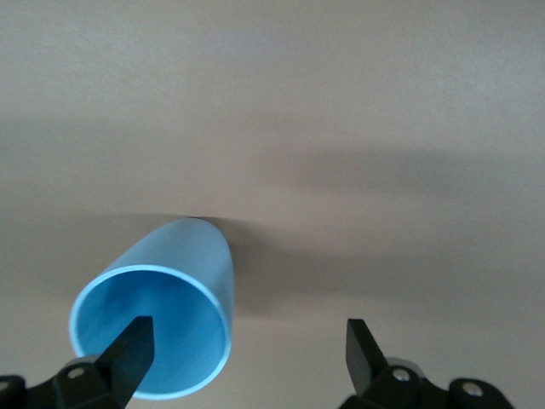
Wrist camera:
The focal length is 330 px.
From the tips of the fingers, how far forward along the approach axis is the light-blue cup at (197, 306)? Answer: 7.3 centimetres
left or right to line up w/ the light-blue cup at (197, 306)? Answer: Left
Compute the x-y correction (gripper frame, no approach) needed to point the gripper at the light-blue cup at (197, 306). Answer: 4.4 centimetres left / 2.1 centimetres down
